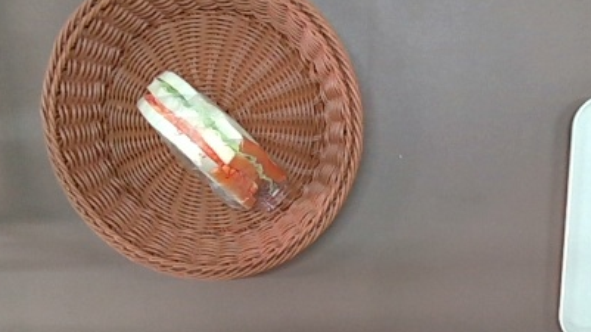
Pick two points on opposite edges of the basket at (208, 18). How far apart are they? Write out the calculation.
Physical span ≈ 29.1 cm
Edges: (43, 117), (361, 117)
Span in pixels = 361 − 43 = 318 px
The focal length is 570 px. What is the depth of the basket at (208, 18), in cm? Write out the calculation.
Depth = focal length × physical span / span in pixels = 570 × 29.1 / 318 = 52.2 cm
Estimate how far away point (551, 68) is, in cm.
57.4
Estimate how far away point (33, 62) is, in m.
0.56
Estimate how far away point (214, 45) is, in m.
0.55
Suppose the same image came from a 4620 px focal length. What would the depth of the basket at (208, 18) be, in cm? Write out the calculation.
Depth = focal length × physical span / span in pixels = 4620 × 29.1 / 318 = 422.8 cm
